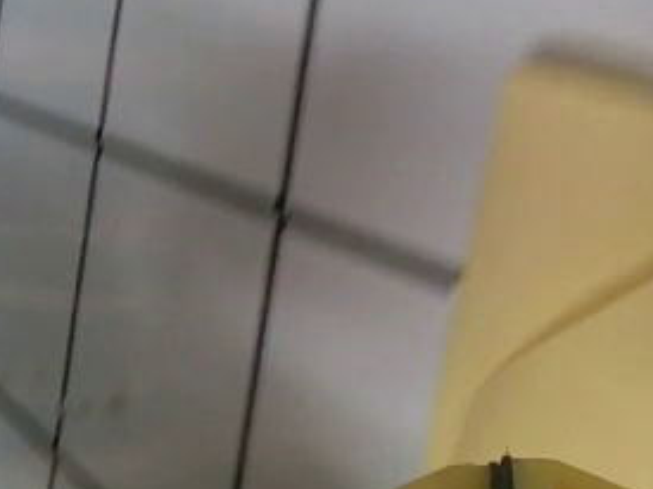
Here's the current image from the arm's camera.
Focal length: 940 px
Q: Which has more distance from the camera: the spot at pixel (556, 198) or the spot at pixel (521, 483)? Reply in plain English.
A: Given the spot at pixel (521, 483) and the spot at pixel (556, 198), the farther one from the lens is the spot at pixel (556, 198).
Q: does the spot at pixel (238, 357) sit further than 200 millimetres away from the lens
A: Yes.
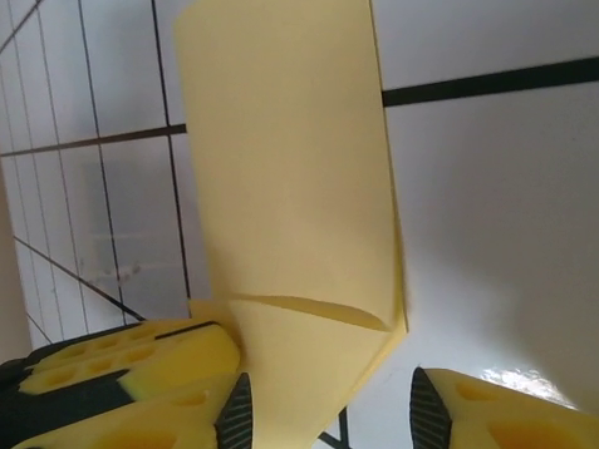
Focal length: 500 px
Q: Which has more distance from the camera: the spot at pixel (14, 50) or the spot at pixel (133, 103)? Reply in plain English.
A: Given the spot at pixel (133, 103) and the spot at pixel (14, 50), the farther one from the lens is the spot at pixel (14, 50).
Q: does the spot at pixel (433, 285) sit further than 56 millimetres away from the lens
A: Yes.
